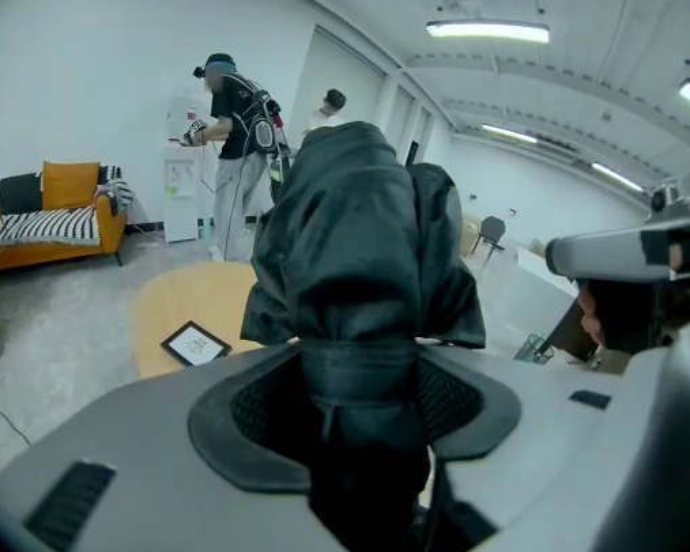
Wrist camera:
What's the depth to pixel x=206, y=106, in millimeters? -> approx. 1231 mm
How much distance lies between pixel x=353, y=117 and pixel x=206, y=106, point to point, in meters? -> approx. 2.036 m
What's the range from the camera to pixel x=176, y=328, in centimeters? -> approx. 48.7 cm
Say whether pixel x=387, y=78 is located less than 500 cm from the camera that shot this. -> yep
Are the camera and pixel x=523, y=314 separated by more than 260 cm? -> nope
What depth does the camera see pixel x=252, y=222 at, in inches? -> approx. 87.1 in
